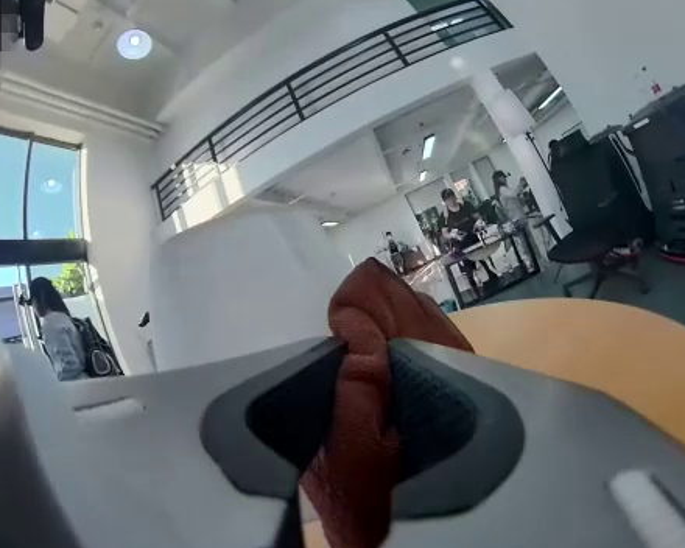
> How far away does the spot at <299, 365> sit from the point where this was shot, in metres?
Depth: 0.087 metres.
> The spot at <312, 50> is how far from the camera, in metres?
It's 2.301 metres away.
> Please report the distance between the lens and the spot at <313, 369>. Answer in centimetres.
Somewhere near 9.0 centimetres.
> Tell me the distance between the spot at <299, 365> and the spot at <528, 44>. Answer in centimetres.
Roughly 351.3 centimetres in a straight line.
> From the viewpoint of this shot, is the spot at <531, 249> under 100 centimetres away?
No.
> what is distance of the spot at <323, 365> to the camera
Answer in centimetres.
I'd say 9.5 centimetres.
